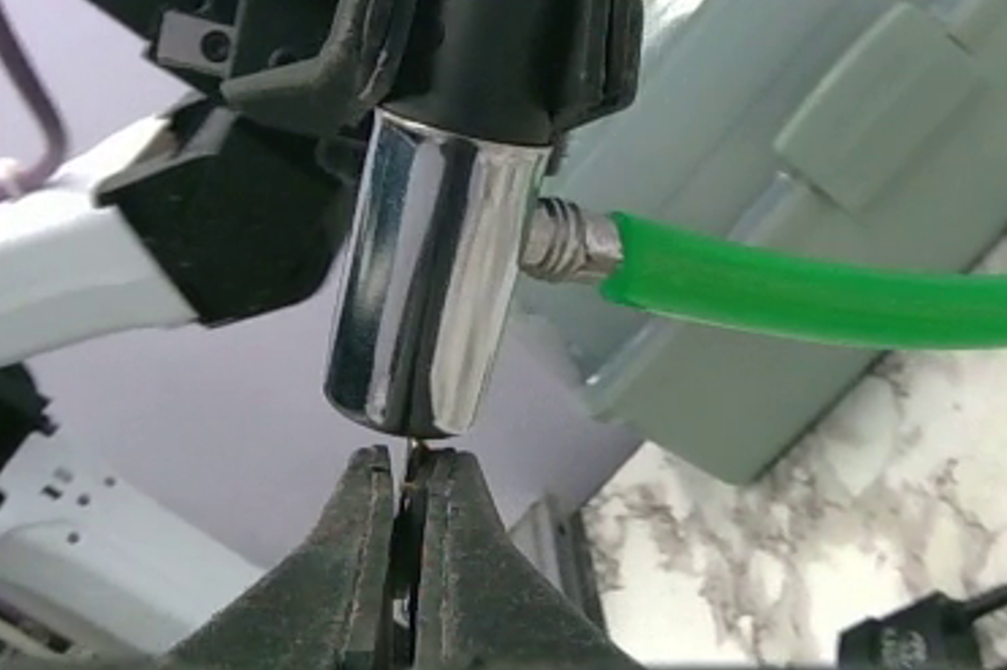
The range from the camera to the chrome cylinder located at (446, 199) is 125 millimetres.
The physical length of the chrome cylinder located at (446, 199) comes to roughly 38 millimetres.
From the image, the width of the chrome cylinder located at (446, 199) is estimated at 20 millimetres.
